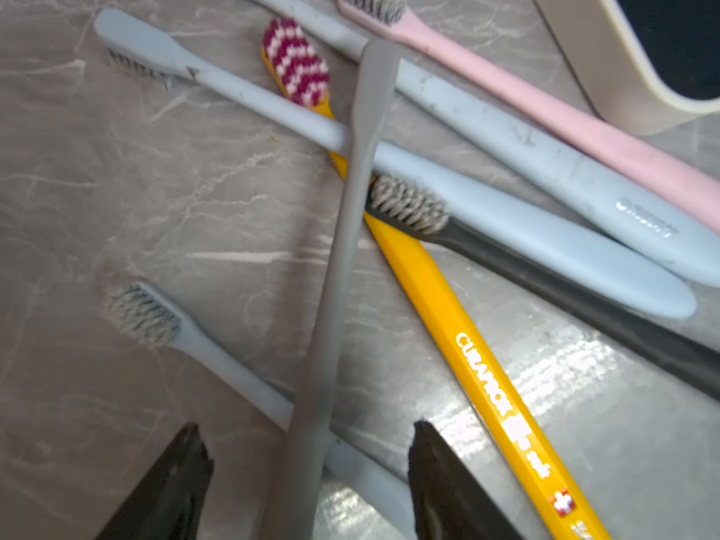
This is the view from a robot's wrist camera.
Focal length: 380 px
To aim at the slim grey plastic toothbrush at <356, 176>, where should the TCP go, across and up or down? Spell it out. one centimetre right, then five centimetres up
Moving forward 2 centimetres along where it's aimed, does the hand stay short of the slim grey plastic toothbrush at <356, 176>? yes
